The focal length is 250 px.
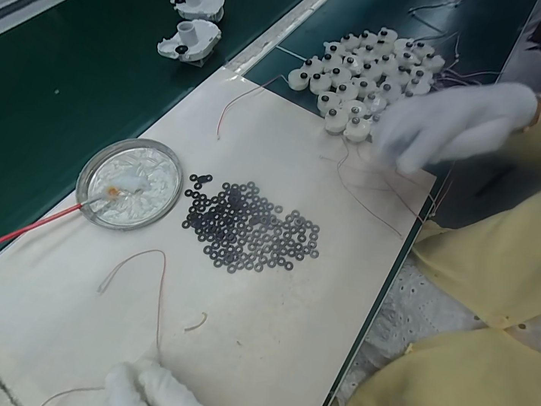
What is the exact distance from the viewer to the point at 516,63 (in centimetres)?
69.7

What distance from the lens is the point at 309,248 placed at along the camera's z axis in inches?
11.79

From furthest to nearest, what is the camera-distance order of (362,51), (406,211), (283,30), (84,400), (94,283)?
(283,30) → (362,51) → (406,211) → (94,283) → (84,400)

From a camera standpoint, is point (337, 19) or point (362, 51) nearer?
point (362, 51)

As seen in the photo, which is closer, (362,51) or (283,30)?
(362,51)

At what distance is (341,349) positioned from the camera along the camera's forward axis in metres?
0.25

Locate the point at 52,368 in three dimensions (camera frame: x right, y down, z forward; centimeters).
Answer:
(-21.5, 16.3, 24.6)

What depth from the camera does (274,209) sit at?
1.048 feet

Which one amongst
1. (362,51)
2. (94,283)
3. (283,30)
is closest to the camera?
(94,283)

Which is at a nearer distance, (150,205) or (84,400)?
(84,400)

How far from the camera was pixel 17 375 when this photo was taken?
0.803 feet

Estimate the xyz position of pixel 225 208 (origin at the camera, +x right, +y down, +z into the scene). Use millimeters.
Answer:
(-57, 7, 321)

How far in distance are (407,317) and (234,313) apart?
0.624ft

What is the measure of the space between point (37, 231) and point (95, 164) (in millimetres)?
106

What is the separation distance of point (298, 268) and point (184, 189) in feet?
0.59

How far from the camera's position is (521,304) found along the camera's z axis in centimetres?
18.7

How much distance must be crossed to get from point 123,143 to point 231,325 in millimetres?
281

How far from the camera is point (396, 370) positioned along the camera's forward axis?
0.25m

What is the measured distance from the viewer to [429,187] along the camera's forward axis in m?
0.33

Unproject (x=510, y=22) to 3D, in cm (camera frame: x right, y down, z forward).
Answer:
(56.7, -42.5, 58.9)

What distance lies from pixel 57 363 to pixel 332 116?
42.2 cm

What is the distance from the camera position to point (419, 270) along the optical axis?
0.969 ft

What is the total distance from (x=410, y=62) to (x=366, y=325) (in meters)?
0.39
